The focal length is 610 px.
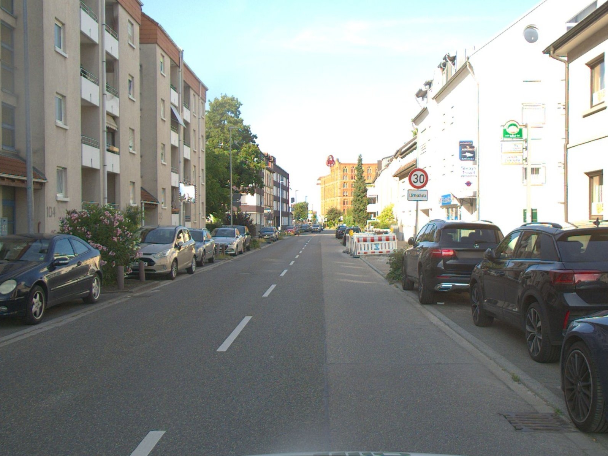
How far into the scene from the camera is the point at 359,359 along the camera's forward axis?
281 inches

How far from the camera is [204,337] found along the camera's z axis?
8500 mm

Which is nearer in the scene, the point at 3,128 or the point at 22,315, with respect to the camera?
the point at 22,315

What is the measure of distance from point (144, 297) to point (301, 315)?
497 centimetres

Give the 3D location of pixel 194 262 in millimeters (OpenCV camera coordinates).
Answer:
(-3763, 1128, 21242)

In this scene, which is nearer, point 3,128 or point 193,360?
point 193,360

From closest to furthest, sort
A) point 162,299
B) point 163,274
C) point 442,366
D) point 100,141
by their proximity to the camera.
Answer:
1. point 442,366
2. point 162,299
3. point 163,274
4. point 100,141

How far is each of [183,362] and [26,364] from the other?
1868 mm

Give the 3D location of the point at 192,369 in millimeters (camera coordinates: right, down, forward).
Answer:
(-1204, 1459, 6679)

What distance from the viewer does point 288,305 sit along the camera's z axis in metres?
11.9

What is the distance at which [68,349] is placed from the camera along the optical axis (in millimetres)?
8128

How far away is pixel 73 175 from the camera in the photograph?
25.7 metres

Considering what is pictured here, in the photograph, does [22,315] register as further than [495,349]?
Yes

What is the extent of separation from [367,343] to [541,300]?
2307 millimetres

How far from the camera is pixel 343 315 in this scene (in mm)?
10510

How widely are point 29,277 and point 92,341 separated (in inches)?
80.8

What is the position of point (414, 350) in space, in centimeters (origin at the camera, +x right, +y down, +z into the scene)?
(139, 147, 768)

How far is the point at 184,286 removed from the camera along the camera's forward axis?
16.2m

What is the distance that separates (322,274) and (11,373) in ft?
43.0

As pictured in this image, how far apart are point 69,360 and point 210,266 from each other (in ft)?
56.2

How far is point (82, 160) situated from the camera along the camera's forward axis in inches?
1055

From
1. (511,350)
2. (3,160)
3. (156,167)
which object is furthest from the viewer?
(156,167)

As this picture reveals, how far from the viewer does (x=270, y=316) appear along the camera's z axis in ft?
34.0
